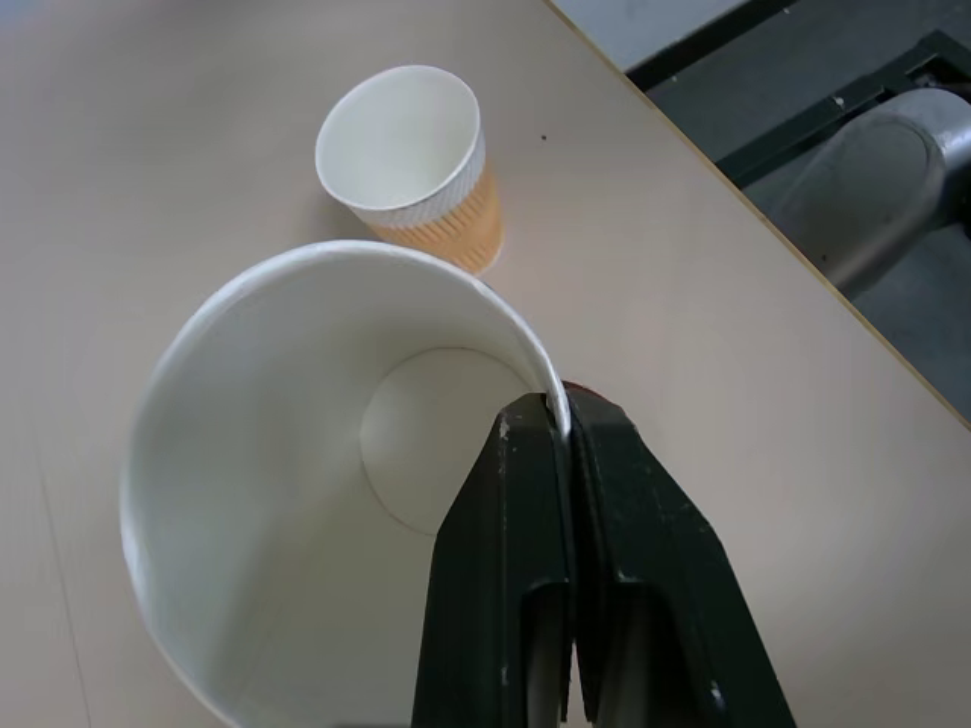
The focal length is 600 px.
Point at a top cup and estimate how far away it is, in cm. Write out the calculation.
Pixel: (399, 143)
Endpoints: (330, 193), (485, 159)
Size in pixels = √((485 − 330)² + (193 − 159)²) = 159 px
True size ≈ 6.5 cm
Depth = focal length × true size ÷ size in pixels = 600 × 6.5 ÷ 159 = 24.5 cm
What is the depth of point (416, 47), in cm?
35.6
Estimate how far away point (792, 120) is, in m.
1.015
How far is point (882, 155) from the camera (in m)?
0.363
